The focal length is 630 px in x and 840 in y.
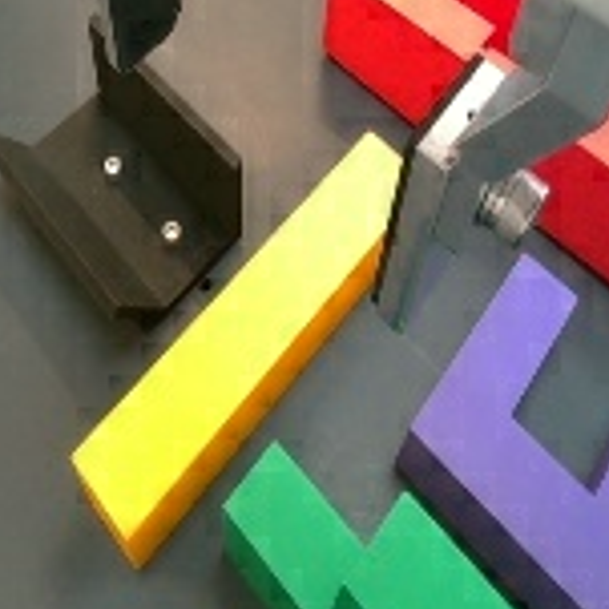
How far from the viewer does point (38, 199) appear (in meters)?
0.30

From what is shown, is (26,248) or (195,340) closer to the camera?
(195,340)

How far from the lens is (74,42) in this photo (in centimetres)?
40.3

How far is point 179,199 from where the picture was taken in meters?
0.35

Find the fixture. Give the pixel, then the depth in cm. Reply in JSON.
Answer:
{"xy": [118, 199], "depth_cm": 34.4}

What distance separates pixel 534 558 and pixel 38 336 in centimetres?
24.2

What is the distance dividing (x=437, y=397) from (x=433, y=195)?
17.8 centimetres

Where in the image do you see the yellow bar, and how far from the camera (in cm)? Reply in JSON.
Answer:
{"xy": [239, 352], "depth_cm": 28.1}

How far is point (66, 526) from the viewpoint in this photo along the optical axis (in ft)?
0.91

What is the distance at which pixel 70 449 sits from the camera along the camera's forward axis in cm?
29.1

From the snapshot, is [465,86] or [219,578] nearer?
[465,86]

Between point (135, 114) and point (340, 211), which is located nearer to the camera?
point (340, 211)

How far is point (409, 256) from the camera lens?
134 mm

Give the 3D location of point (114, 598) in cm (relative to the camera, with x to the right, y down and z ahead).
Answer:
(-8.2, 9.6, 26.7)

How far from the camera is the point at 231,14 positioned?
0.43 m

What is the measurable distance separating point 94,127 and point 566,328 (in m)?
0.28

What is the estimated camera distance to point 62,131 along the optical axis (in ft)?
1.19

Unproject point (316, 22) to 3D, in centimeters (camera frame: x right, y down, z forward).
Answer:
(0.8, -14.6, 43.1)

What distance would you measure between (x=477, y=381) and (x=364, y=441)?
0.06 meters
